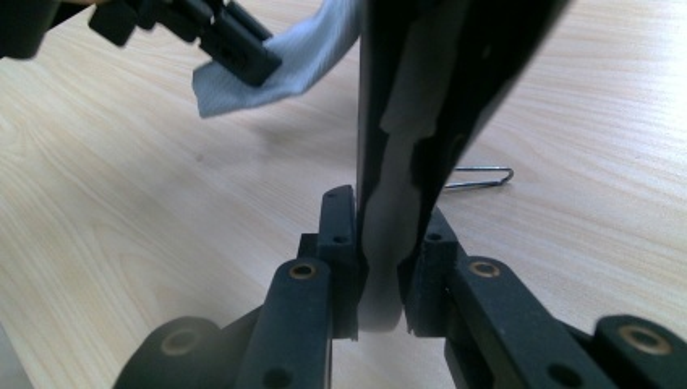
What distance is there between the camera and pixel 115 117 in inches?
12.40

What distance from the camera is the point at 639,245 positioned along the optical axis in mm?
163

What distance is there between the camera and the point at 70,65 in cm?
39.8

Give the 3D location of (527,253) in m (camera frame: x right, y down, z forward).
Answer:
(0.090, 0.029, 0.172)

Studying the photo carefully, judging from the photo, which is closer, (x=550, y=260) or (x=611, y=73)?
(x=550, y=260)

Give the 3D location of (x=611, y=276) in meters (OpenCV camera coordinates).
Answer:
(0.121, 0.037, 0.158)

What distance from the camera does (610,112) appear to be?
0.211 meters

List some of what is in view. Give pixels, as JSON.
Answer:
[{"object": "wire clip", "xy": [478, 175]}]

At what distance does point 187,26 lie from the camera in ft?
0.565

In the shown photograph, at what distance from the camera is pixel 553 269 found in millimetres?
165

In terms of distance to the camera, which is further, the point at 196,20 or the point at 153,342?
the point at 196,20

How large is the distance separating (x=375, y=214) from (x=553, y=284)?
13.6 centimetres

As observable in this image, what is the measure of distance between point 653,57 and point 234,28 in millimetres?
264

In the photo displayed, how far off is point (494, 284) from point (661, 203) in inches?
6.61

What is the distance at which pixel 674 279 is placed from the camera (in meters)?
0.153

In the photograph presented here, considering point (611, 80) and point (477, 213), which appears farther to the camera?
point (611, 80)

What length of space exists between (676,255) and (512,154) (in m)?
0.087

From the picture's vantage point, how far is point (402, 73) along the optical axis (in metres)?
0.044
